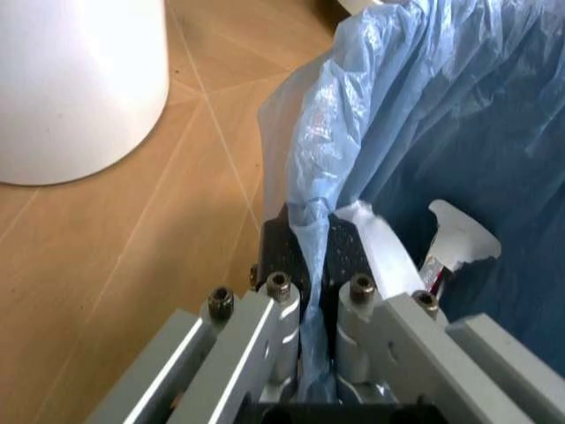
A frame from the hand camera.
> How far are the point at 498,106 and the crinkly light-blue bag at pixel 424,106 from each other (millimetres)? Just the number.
47
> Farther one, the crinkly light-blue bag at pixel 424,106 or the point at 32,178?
point at 32,178
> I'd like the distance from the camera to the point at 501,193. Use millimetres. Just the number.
199
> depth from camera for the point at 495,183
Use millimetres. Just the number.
197
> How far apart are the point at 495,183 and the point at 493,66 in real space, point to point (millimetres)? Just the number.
70
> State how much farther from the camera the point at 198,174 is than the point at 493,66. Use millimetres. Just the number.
313
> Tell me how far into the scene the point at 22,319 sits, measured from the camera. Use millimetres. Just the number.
335
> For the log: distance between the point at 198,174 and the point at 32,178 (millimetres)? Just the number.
220
